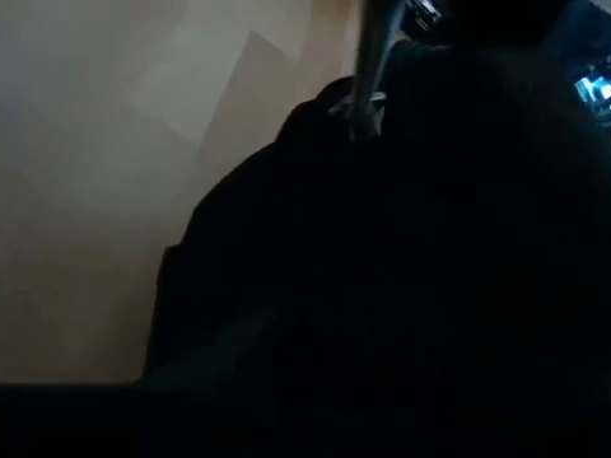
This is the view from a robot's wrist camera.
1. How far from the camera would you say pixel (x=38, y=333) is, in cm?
Close to 15.6 centimeters.
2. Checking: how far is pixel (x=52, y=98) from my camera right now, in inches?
Somewhere near 7.9 inches.
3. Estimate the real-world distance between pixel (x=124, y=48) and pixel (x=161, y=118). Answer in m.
Roughly 0.048 meters in a straight line.
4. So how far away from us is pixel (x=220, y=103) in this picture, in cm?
The camera is 26.7 centimeters from pixel (x=220, y=103).
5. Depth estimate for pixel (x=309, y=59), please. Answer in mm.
Pixel (x=309, y=59) sits about 355 millimeters away.
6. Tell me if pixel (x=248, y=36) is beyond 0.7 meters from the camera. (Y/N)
N.
